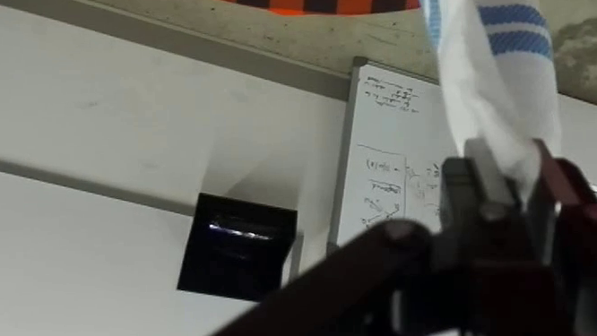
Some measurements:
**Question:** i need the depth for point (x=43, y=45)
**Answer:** 173 cm

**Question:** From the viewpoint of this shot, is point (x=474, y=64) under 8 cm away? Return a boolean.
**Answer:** false

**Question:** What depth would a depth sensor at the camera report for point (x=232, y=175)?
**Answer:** 161 cm

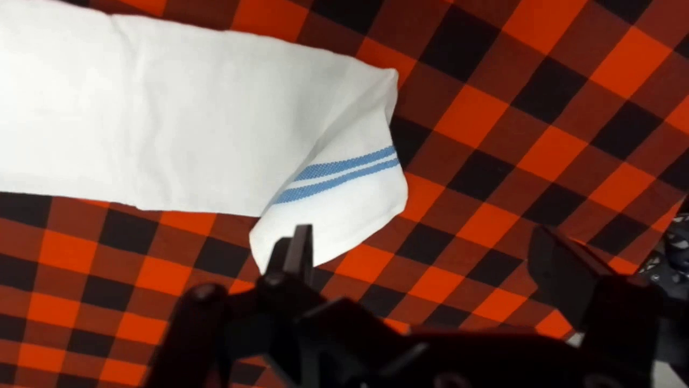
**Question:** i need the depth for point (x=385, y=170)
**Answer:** 31 cm

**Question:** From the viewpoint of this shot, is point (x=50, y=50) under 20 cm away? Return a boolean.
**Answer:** false

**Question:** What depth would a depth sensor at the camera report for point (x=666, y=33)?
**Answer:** 27 cm

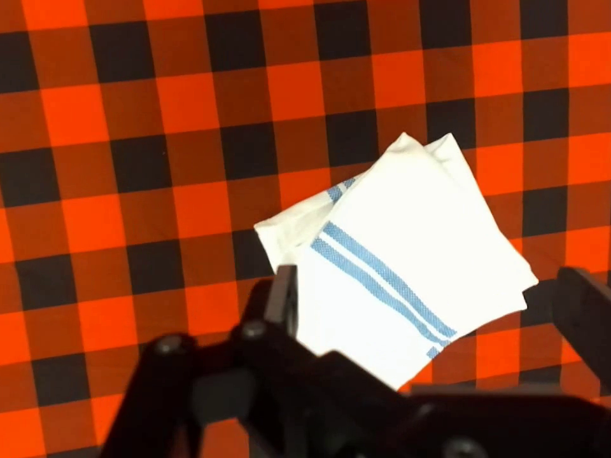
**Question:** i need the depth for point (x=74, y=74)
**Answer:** 35 cm

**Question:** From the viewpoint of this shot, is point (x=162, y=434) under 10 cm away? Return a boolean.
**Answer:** true

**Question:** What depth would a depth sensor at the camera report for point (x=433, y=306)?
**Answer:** 38 cm

